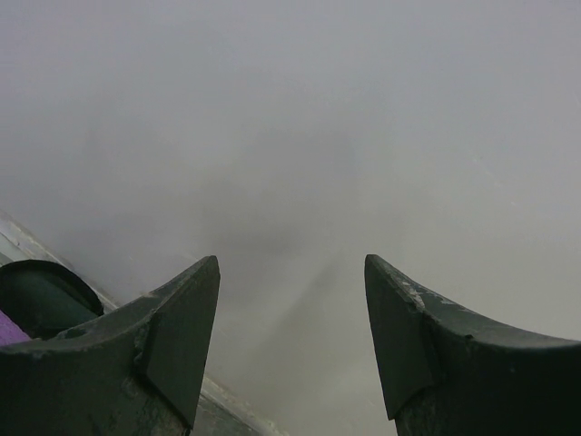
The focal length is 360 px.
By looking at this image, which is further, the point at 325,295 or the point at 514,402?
the point at 325,295

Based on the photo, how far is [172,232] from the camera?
23.2cm

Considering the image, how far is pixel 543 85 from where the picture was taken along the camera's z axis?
0.406ft

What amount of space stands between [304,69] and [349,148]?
0.039 m

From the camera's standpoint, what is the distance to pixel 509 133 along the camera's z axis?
135mm

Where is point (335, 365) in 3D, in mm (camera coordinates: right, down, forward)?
(28, 105, 250)

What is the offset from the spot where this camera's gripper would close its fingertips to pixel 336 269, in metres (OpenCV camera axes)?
(0.025, 0.010, 0.052)

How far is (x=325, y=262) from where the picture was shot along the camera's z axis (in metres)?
0.201

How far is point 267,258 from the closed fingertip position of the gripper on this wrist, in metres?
0.068

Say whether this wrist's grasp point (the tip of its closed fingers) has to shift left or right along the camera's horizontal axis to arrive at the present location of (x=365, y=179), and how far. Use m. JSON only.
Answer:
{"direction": "right", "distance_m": 0.035}

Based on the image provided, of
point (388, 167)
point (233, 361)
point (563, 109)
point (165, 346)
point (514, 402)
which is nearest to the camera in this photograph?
point (514, 402)

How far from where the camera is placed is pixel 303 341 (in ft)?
0.812

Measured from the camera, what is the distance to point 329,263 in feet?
0.659

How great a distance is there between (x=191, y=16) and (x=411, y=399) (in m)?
0.165

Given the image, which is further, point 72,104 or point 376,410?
point 376,410

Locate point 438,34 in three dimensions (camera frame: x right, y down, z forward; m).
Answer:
(0.051, -0.065, 0.126)

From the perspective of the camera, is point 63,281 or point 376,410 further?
point 63,281

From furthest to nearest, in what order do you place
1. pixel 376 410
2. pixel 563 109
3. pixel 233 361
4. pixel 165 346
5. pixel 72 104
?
pixel 233 361, pixel 376 410, pixel 72 104, pixel 563 109, pixel 165 346

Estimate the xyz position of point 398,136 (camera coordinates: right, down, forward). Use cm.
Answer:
(4.4, -3.4, 15.0)

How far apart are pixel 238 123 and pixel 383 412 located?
0.231 meters

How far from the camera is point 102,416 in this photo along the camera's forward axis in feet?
0.204

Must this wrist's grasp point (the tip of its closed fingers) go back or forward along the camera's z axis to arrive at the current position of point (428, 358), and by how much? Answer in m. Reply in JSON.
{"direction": "back", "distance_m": 0.070}

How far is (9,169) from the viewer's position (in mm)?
258

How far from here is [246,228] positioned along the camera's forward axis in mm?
208

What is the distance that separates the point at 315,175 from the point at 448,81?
71 mm

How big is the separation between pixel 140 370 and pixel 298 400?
0.828 feet

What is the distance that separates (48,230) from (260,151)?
0.713 ft
